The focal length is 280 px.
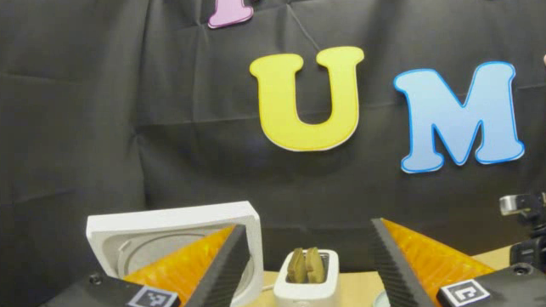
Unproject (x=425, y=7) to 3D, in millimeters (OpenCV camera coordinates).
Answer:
(447, -474, 591)

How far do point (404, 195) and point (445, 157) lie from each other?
0.166m

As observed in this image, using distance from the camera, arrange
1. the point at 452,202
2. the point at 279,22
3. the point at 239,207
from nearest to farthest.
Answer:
the point at 239,207, the point at 452,202, the point at 279,22

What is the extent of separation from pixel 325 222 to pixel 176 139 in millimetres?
597

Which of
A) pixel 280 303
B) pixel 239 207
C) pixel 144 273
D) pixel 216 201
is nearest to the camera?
pixel 144 273

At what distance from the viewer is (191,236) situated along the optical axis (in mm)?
369

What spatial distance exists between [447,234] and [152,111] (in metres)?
1.116

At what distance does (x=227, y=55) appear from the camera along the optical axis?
85.9 cm

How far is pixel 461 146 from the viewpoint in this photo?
0.608 meters

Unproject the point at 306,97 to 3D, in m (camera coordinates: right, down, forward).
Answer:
(0.101, -0.190, 0.793)

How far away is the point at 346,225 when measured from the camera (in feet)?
2.547

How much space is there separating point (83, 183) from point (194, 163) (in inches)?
16.24

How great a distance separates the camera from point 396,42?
2.149 ft

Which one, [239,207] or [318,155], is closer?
[239,207]

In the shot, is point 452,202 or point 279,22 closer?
point 452,202

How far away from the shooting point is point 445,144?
2.063ft

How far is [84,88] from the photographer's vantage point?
744 millimetres

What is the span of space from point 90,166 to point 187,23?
0.701 m

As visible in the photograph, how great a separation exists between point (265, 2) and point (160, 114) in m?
0.599

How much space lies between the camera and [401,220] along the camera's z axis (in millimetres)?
712

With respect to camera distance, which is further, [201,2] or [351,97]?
[201,2]

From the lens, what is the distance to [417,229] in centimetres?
69.6

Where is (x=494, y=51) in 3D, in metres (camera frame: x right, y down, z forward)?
(0.623, -0.299, 0.521)
